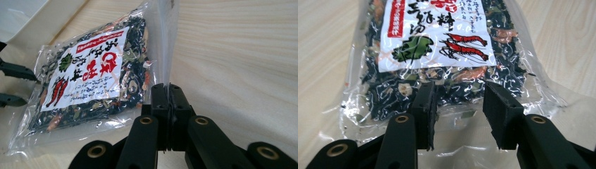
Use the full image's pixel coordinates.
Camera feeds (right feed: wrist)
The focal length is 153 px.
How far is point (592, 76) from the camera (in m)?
0.14
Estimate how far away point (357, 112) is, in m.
0.12
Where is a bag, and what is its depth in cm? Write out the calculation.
Position in the image: (438, 53)
Endpoints: (346, 74), (532, 49)
Size in the image = √((532 - 346)² + (74 - 49)²) = 188 px
Physical size ≈ 17.6 cm
Distance = focal length × physical size / size in the image = 153 × 17.6 / 188 = 14.3 cm
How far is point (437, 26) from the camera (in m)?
0.15
